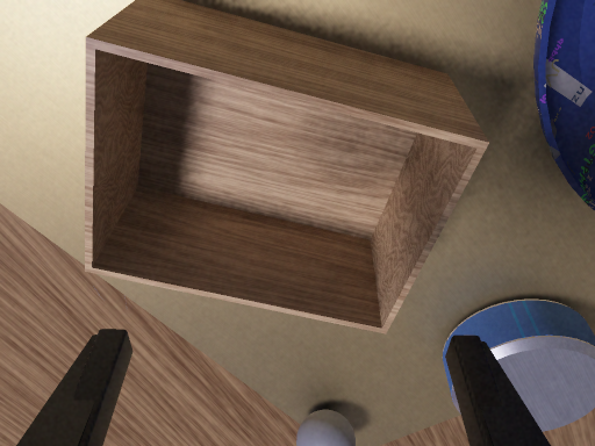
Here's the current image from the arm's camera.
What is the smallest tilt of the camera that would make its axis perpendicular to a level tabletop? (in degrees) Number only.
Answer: 36
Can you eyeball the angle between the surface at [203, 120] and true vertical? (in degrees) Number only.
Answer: 90
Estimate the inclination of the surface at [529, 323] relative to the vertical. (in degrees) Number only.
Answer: 0
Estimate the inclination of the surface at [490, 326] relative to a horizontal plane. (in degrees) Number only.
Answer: 90
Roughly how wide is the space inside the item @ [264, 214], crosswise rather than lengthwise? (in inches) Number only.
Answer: 3.4
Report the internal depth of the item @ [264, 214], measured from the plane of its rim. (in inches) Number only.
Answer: 2.4
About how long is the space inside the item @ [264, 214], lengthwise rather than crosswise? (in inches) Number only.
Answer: 4.7
